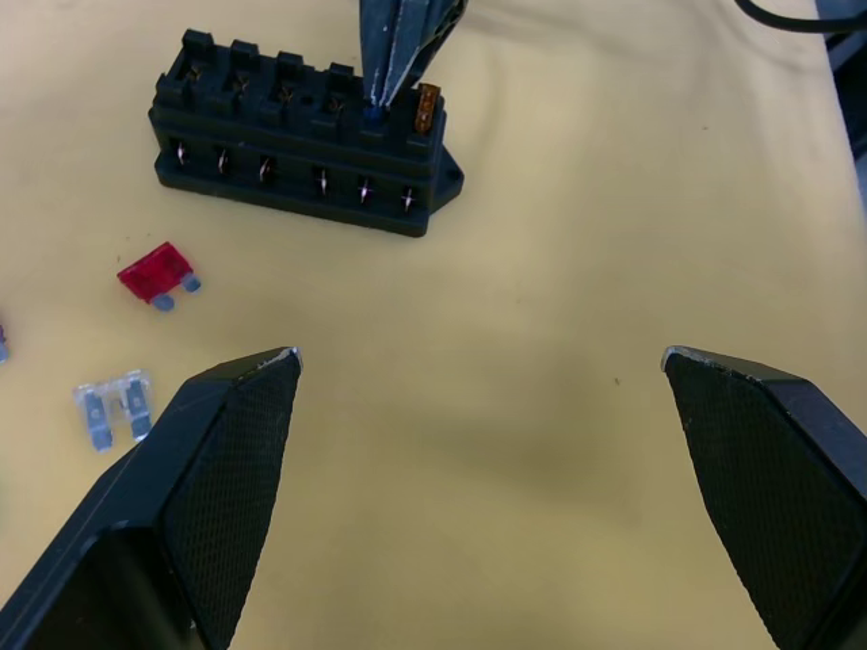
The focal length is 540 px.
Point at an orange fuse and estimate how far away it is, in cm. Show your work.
Pixel: (426, 104)
Edge pixels: (423, 133), (430, 84)
Apparent span = sqrt((430 - 423)**2 + (133 - 84)**2) = 49 px
Real span ~ 1.7 cm
Depth = focal length * real span / apparent span = 540 * 1.7 / 49 = 18.7 cm
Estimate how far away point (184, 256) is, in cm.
18.6
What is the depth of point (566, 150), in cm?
22.9
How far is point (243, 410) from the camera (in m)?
0.075
